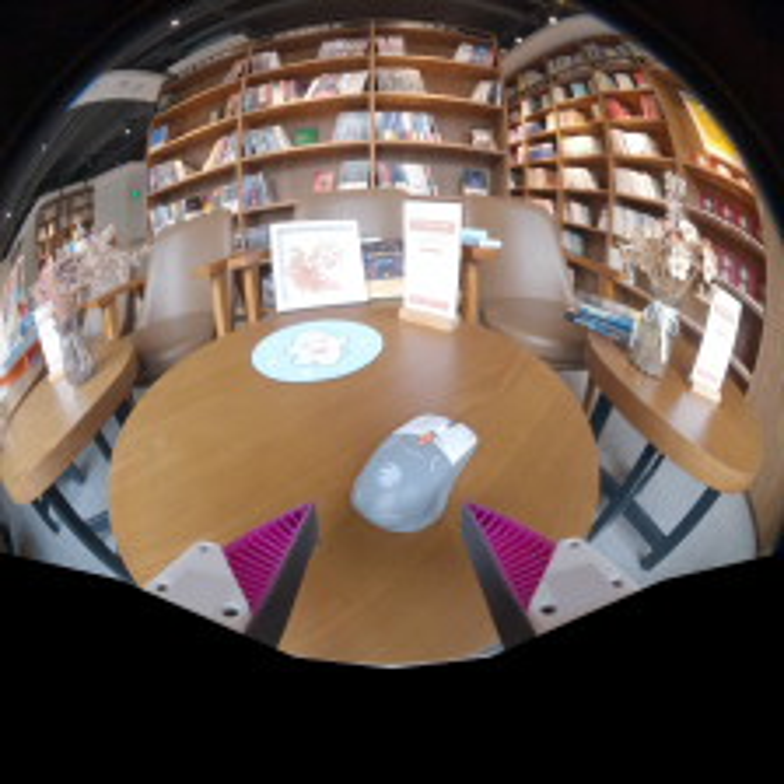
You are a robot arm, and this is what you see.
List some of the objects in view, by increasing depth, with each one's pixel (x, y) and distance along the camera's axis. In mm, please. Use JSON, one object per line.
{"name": "gray computer mouse", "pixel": [404, 488], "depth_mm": 203}
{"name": "round light blue mat", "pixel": [327, 348], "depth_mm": 447}
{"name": "white sign stand", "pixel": [432, 232], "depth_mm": 448}
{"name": "white framed picture", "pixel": [316, 264], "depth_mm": 878}
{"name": "book", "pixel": [383, 257], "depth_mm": 965}
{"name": "brown leather chair", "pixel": [187, 292], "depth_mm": 978}
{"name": "brown leather chair", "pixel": [379, 211], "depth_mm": 999}
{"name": "brown leather chair", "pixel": [526, 292], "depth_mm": 1079}
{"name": "book", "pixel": [355, 173], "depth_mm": 1548}
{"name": "book", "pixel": [474, 180], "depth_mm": 1651}
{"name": "book", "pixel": [320, 180], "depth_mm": 1712}

